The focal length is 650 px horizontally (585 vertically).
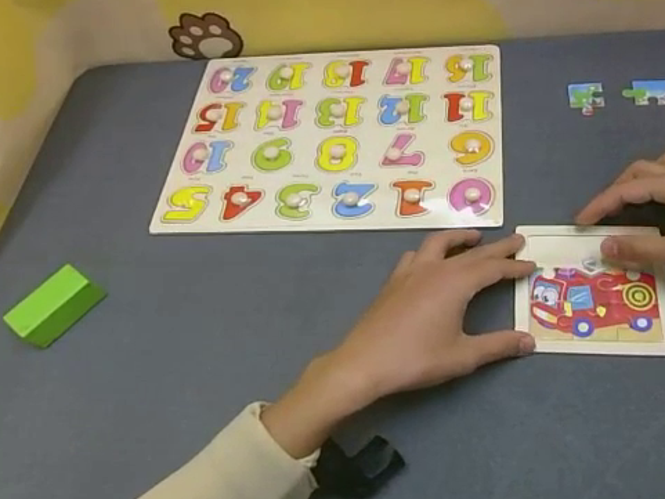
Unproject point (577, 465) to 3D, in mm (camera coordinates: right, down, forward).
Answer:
(155, 151, 416)

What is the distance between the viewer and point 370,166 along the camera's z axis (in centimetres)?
56.5

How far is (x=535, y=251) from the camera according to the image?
0.489 metres

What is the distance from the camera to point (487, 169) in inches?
21.09

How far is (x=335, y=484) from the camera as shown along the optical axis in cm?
44.2

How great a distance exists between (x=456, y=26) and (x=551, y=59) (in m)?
0.099

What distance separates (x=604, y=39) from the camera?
578 mm

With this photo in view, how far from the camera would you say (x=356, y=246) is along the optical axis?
53.3 centimetres

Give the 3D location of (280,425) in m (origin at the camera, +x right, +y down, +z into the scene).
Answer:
(-0.027, 0.108, 0.391)

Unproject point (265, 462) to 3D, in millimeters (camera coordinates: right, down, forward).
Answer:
(-34, 128, 386)

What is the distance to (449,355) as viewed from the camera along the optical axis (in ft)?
1.346

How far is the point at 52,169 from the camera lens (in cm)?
65.7

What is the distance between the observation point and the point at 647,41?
0.564 metres

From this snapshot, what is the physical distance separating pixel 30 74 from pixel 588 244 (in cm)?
50.6

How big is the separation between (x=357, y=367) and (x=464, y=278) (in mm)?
94
